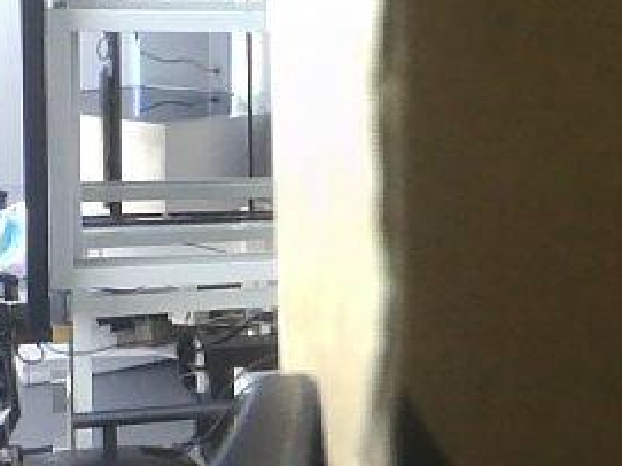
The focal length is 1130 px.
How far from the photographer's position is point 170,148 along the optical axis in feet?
20.144

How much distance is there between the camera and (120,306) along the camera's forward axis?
3.526 m

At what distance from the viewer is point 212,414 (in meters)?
3.419

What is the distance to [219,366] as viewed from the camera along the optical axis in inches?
140.27

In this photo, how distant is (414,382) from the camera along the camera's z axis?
9.3 centimetres

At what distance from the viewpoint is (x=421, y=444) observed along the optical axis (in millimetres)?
94

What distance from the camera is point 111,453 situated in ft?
10.831

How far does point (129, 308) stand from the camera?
139.06 inches
